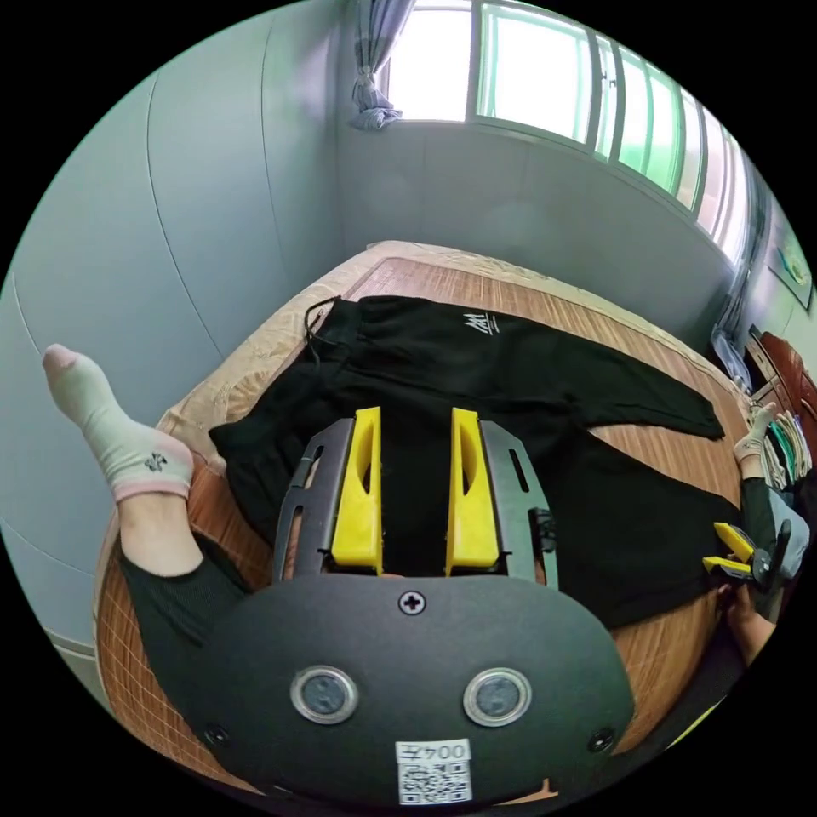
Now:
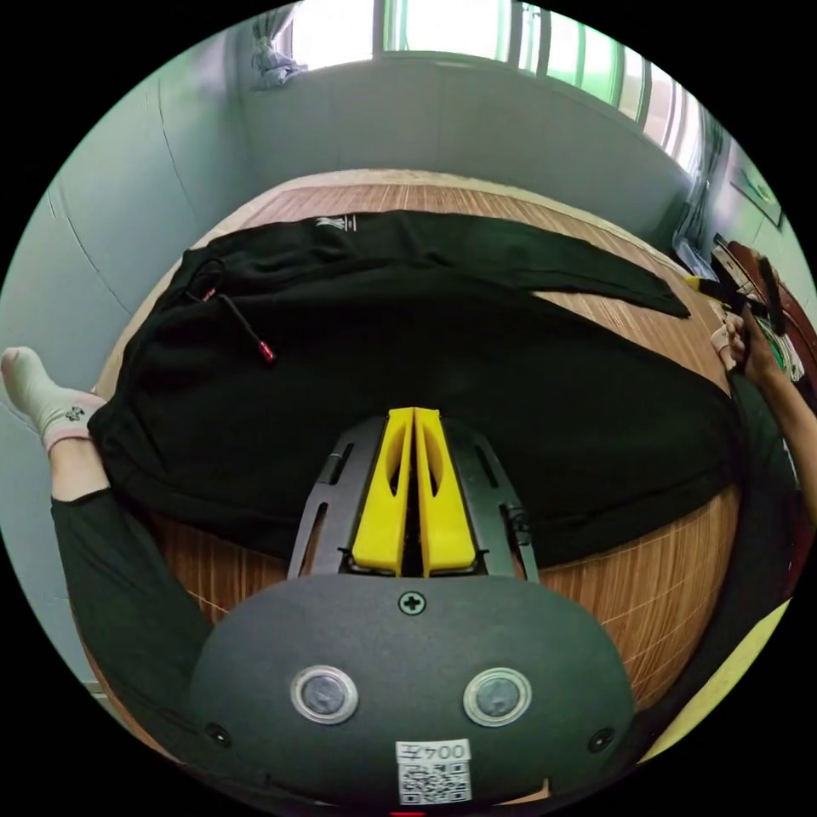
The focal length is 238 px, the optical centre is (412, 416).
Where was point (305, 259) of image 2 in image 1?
[436, 364]
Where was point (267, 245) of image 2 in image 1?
[390, 328]
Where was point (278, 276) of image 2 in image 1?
[414, 376]
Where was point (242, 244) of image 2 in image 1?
[361, 316]
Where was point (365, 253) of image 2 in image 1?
[488, 372]
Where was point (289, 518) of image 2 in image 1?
hidden
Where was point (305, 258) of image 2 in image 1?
[435, 362]
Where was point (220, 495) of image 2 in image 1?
hidden
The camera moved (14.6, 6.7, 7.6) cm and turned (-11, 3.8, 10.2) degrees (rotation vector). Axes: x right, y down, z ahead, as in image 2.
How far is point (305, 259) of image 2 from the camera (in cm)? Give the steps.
Same point in image 1: (436, 364)
Lens distortion: too large to triangulate
Estimated depth ~ 28.0 cm
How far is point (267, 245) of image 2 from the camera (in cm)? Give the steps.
Same point in image 1: (390, 328)
Lens distortion: too large to triangulate
Estimated depth ~ 30.2 cm
